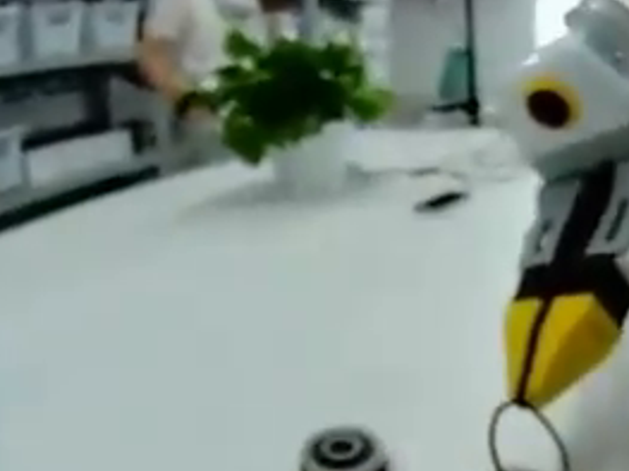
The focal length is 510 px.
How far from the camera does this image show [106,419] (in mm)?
313

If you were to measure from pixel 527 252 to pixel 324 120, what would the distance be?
678 millimetres

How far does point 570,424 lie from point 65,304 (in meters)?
0.517

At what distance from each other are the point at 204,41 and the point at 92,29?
2.949 ft

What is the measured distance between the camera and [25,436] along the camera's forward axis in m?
0.296

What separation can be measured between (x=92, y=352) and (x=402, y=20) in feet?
17.404

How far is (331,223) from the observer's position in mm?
723

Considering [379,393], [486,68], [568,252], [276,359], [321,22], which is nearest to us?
[568,252]

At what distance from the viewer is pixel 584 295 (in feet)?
0.590

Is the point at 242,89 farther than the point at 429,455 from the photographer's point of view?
Yes

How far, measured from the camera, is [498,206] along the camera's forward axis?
718mm

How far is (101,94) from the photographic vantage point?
2.788 m

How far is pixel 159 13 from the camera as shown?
1622 millimetres

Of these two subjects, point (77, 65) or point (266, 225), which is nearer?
point (266, 225)

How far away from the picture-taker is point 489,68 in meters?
4.889

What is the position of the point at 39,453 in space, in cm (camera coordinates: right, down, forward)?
(-19.1, 13.4, 27.8)

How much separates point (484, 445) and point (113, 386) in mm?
269

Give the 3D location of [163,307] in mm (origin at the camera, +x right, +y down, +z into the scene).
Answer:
(-153, 68, 490)

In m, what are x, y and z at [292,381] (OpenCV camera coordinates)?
(-0.017, 0.099, 0.338)

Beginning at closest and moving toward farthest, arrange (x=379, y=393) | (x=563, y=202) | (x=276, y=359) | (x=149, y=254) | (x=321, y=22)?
1. (x=563, y=202)
2. (x=379, y=393)
3. (x=276, y=359)
4. (x=149, y=254)
5. (x=321, y=22)

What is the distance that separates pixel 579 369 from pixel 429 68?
5.212m

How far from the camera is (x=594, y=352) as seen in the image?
0.174 meters

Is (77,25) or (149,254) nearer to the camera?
(149,254)
